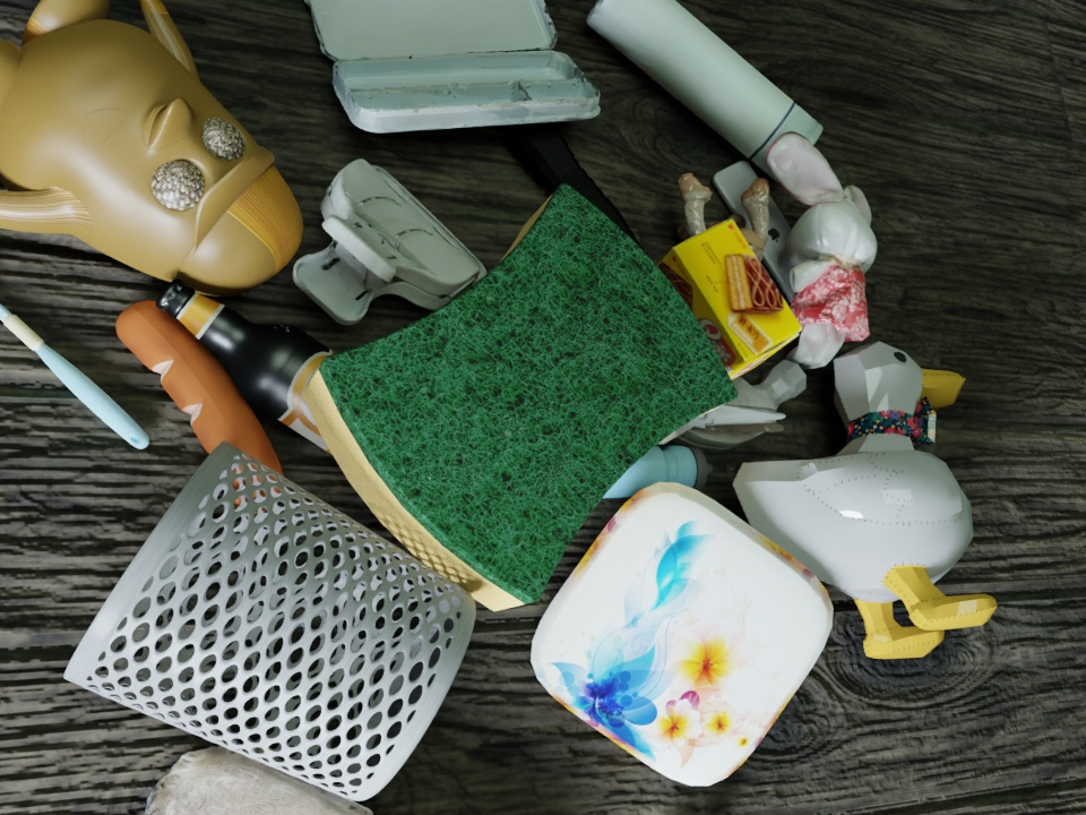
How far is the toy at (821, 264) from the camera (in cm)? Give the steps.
Edges: (796, 132), (826, 365)
Physical size across the line of sight ≈ 20.7 cm
Size in pixels = √((826 - 796)² + (365 - 132)²) = 235 px
Focal length ≈ 1040 px
Depth = focal length · physical size / size in pixels = 1040 · 20.7 / 235 = 91.6 cm
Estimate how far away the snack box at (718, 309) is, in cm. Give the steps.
Edges: (694, 235), (771, 356)
Physical size across the line of sight ≈ 11.3 cm
Size in pixels = √((771 - 694)² + (356 - 235)²) = 143 px
Depth = focal length · physical size / size in pixels = 1040 · 11.3 / 143 = 82.2 cm
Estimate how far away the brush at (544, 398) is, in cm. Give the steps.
Edges: (379, 522), (673, 285)
Physical size across the line of sight ≈ 25.9 cm
Size in pixels = √((673 - 379)² + (522 - 285)²) = 378 px
Depth = focal length · physical size / size in pixels = 1040 · 25.9 / 378 = 71.3 cm
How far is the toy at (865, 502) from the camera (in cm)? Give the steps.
Edges: (873, 342), (871, 658)
Physical size across the line of sight ≈ 25.8 cm
Size in pixels = √((873 - 871)² + (658 - 342)²) = 316 px
Depth = focal length · physical size / size in pixels = 1040 · 25.8 / 316 = 84.9 cm
